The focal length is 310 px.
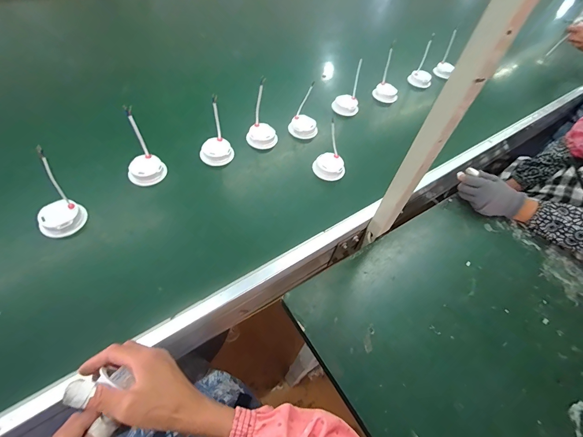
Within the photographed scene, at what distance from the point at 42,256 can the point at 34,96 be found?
698 millimetres

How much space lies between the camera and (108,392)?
306mm

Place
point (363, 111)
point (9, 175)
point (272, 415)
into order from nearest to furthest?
point (272, 415) < point (363, 111) < point (9, 175)

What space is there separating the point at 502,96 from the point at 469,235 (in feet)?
3.955

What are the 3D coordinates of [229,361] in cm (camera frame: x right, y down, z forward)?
(-22.6, 52.4, 112.3)

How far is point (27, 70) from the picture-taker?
117.0cm

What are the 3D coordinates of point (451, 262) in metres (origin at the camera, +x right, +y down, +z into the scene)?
(0.318, 0.088, 0.609)

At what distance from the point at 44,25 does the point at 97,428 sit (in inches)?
55.43

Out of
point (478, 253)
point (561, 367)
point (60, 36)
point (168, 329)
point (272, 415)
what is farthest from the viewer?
point (60, 36)

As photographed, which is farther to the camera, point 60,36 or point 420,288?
point 60,36

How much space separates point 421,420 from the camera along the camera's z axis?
0.447m

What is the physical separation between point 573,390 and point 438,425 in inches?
9.35

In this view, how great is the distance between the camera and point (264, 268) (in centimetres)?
52.8

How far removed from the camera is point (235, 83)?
847mm

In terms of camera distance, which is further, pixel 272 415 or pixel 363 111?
pixel 363 111

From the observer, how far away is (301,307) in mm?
526

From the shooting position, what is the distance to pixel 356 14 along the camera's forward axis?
188.2cm

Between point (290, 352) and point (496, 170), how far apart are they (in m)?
0.974

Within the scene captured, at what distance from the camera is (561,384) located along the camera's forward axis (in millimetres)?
488

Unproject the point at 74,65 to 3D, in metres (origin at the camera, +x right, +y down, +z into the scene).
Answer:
(-0.864, -0.608, 1.217)

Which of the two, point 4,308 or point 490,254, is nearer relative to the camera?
point 490,254

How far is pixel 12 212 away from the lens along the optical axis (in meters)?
1.385

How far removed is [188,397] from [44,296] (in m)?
1.589
